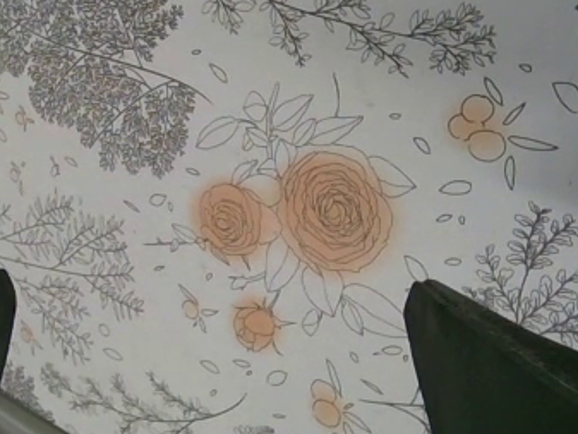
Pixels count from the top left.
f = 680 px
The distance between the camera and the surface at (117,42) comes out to 9.5 inches.
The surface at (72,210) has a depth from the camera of 11.0 inches.
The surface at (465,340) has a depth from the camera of 4.7 inches.
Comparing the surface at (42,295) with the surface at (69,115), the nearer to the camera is the surface at (69,115).
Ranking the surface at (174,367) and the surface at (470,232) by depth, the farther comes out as the surface at (174,367).
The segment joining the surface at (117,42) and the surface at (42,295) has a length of 5.2 inches.
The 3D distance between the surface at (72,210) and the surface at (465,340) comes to 8.0 inches.
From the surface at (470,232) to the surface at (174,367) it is 5.4 inches.
